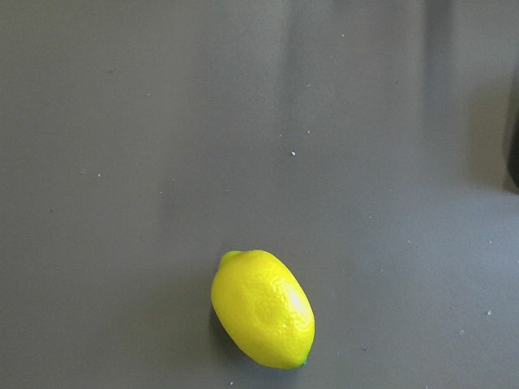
How far from the camera would you say the yellow lemon is? Round it. -> 24 cm
The yellow lemon length? Round it. -> 9 cm
need width of the yellow lemon
Round it. -> 6 cm
